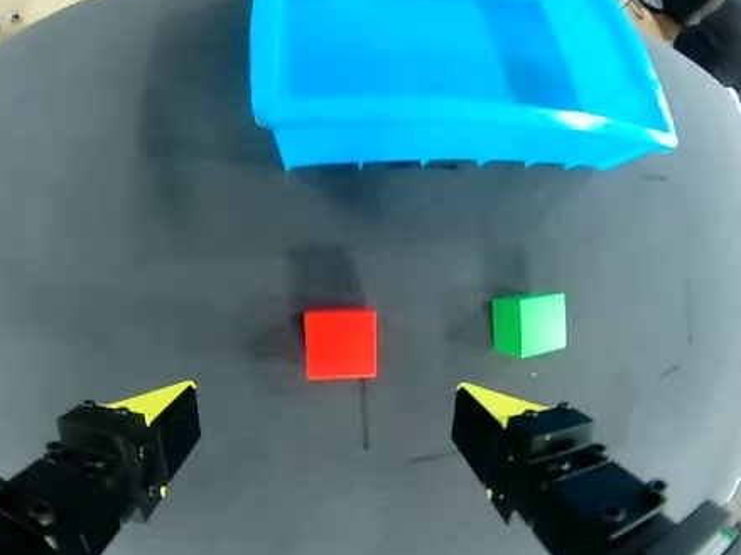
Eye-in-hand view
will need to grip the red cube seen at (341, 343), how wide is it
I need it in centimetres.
3.1
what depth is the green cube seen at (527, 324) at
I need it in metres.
0.147
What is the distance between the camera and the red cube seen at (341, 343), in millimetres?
145
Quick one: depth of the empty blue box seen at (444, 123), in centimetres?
12.1
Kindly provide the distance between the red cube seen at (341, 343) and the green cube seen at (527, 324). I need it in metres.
0.089
